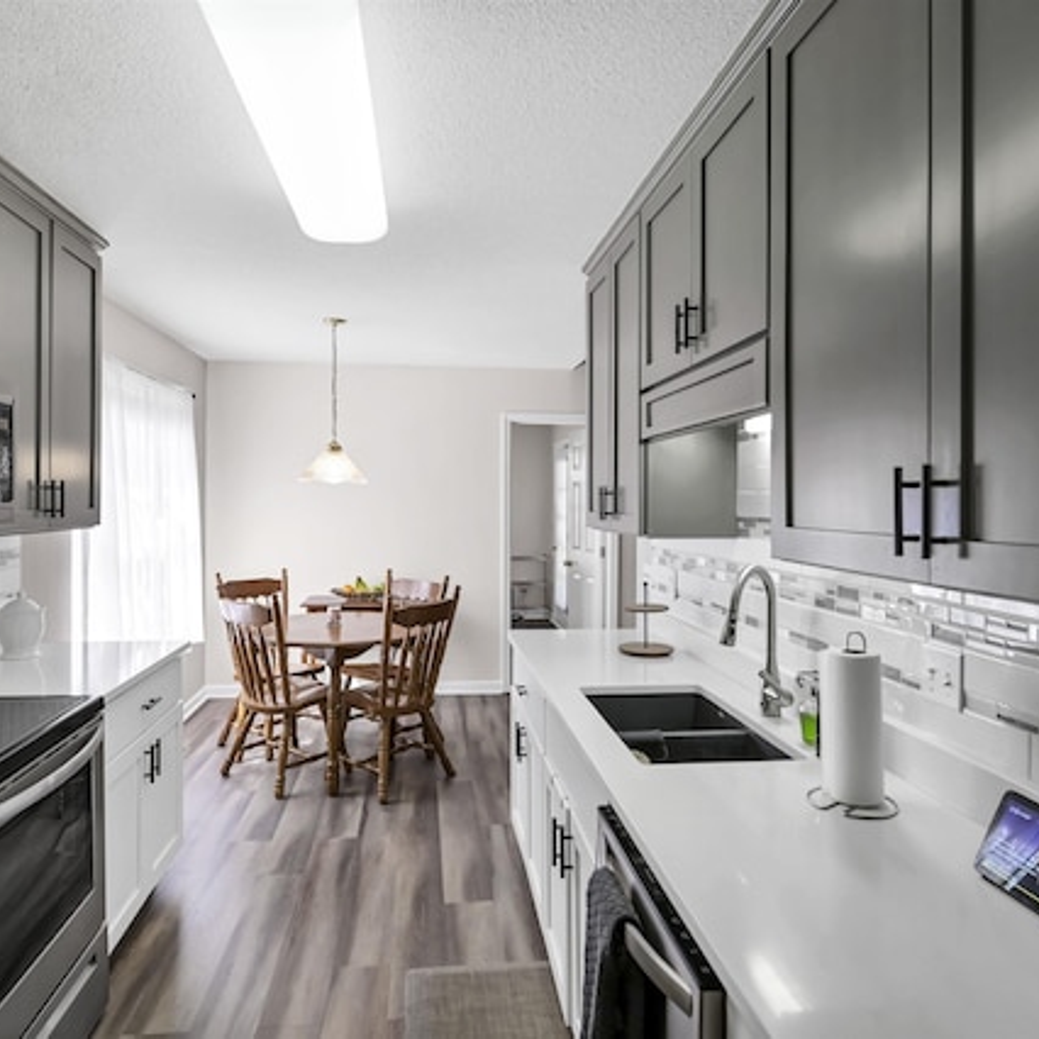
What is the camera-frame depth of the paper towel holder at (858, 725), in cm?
140.6
